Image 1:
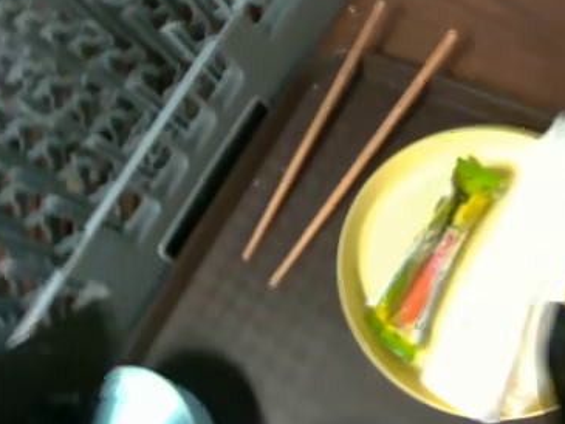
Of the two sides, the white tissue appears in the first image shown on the right.
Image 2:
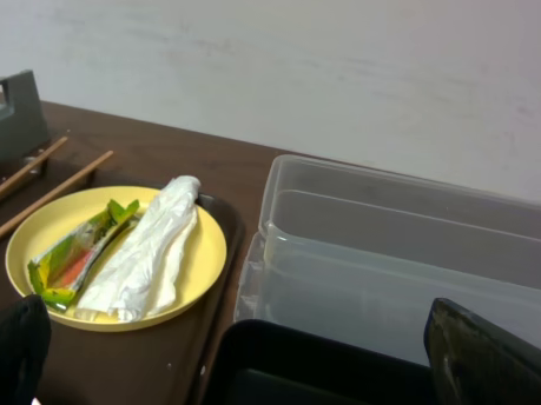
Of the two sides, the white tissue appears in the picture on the left.
